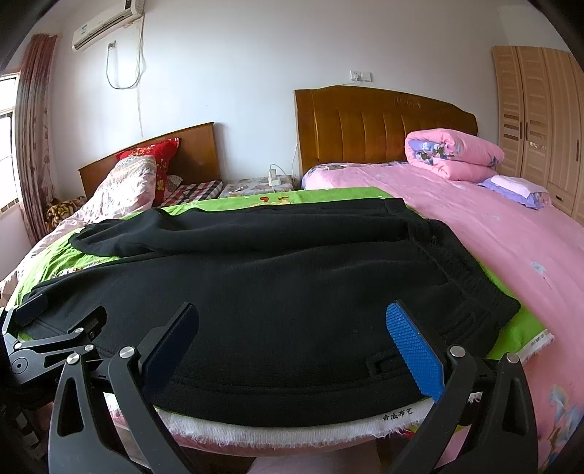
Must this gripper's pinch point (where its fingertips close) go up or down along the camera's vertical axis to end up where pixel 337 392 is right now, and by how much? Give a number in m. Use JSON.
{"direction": "down", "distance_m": 0.074}

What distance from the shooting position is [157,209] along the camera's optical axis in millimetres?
473

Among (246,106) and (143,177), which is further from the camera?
(246,106)

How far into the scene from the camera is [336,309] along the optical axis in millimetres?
217

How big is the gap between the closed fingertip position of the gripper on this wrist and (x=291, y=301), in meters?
0.107

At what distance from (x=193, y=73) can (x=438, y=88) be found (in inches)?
83.24

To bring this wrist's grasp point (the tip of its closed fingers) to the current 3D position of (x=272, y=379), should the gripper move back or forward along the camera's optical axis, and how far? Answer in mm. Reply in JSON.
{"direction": "forward", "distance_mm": 27}

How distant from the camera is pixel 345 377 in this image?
0.151 m

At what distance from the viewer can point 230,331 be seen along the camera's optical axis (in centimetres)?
20.3

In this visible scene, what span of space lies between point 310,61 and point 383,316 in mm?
1800

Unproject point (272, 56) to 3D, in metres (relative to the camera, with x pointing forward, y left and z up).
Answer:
(1.240, 0.155, 1.383)

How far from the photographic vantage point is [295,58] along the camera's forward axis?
4.143 feet

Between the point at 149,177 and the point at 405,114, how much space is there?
1.903m

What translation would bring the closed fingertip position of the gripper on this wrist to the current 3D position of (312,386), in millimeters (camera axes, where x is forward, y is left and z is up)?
(17, -14, -74)

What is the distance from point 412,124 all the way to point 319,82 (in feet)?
2.632

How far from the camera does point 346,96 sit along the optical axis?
136.1cm

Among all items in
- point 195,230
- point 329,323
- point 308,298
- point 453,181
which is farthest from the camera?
point 453,181

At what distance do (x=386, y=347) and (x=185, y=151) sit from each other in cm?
178.8

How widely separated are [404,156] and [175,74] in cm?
191.4

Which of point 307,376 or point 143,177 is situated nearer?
point 307,376

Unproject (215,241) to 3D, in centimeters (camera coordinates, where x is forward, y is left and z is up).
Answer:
(32.9, 11.7, 0.1)

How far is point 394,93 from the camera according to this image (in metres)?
1.371

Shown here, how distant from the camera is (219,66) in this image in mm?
1232

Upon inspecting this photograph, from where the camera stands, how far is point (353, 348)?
0.175 meters

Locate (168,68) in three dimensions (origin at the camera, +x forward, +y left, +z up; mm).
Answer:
(1156, 973, 1366)

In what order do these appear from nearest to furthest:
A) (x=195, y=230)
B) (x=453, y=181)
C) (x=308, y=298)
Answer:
(x=308, y=298) → (x=195, y=230) → (x=453, y=181)

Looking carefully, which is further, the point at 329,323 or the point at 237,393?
the point at 329,323
